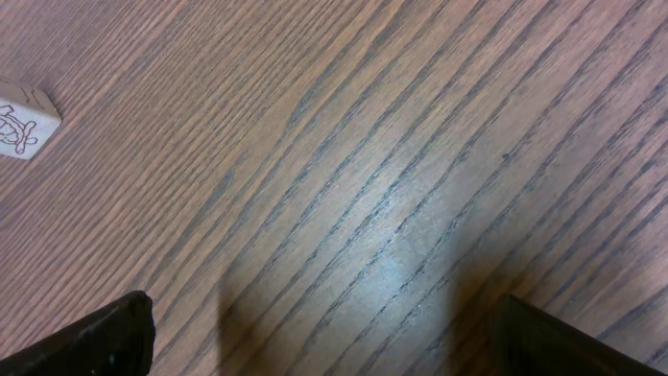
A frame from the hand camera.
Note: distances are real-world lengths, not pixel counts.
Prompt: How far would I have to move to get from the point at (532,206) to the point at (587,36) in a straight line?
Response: Best guess: 0.056 metres.

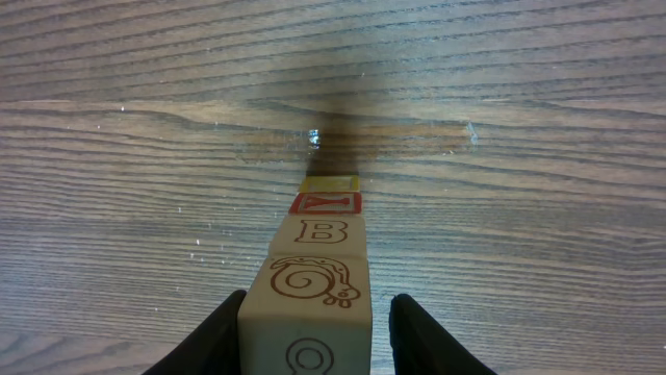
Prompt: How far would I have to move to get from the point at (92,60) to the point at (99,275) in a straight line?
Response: Best guess: 0.136 metres.

